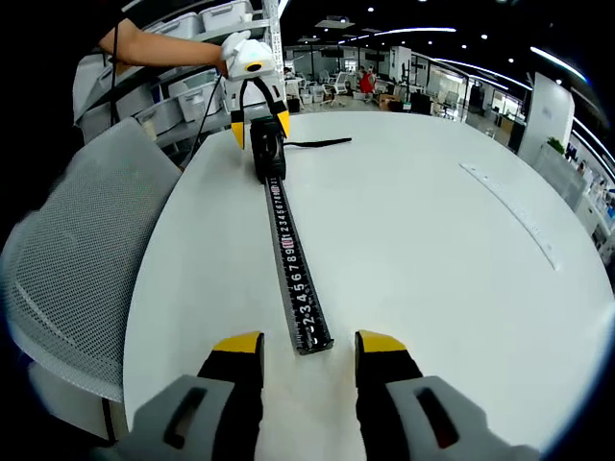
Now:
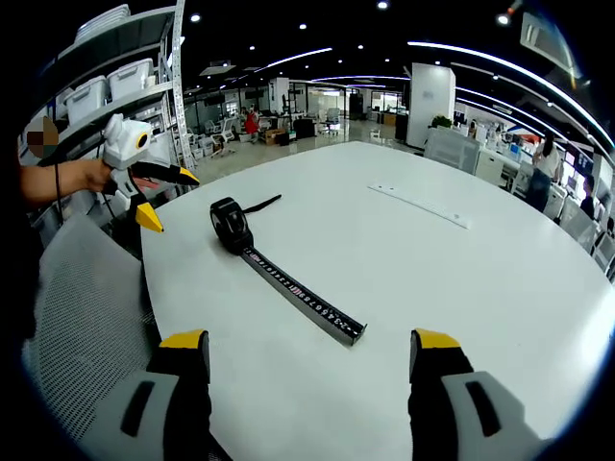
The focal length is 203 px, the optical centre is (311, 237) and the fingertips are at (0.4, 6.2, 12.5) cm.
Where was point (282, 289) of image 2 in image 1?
[275, 235]
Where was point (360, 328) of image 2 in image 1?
[324, 339]
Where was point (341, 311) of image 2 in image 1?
[318, 299]
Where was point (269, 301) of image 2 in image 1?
[256, 243]
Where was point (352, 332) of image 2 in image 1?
[309, 337]
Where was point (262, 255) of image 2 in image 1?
[284, 191]
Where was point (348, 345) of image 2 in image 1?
[298, 353]
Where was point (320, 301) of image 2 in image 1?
[305, 269]
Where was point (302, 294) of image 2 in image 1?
[291, 250]
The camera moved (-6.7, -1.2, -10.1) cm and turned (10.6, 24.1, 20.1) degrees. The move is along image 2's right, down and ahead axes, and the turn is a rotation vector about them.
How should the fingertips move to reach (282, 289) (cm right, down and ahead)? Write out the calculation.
In image 1: (275, 235)
Lens distortion: small
With the camera's turn undone = (275, 235) rotated by (-10.6, -24.1, -20.1) degrees = (182, 309)
Shift in x = 182 - 282 = -100 px
Pixels from centre = 182 - 311 = -129 px
Depth = (focal length * move right - pixels from centre * move ahead) / shift = (203 * (-6.7) - (-129) * (-10.1)) / (-100) = (-1360.1 - 1302.9) / (-100) = -2663 / (-100) = 26.6 cm
Right of the camera: about -3.8 cm
Down from the camera: about 7.0 cm
From the fingertips = (right, down, depth) - fingertips = (-3.8, 7.0, 26.6) - (0.4, 6.2, 12.5) = (-4.2, 0.8, 14.1) cm
Would the fingertips close on that exact spot? no
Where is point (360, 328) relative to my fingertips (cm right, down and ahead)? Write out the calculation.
In image 1: (324, 339)
Lens distortion: small
With the camera's turn undone = (324, 339) rotated by (-10.6, -24.1, -20.1) degrees = (282, 398)
Shift in x = 282 - 360 = -78 px
Pixels from centre = 282 - 311 = -29 px
Depth = (focal length * move right - pixels from centre * move ahead) / shift = (203 * (-6.7) - (-29) * (-10.1)) / (-78) = (-1360.1 - 292.9) / (-78) = -1653 / (-78) = 21.2 cm
Right of the camera: about 5.6 cm
Down from the camera: about 10.4 cm
From the fingertips = (right, down, depth) - fingertips = (5.6, 10.4, 21.2) - (0.4, 6.2, 12.5) = (5.2, 4.2, 8.7) cm
Would the fingertips close on that exact spot? no
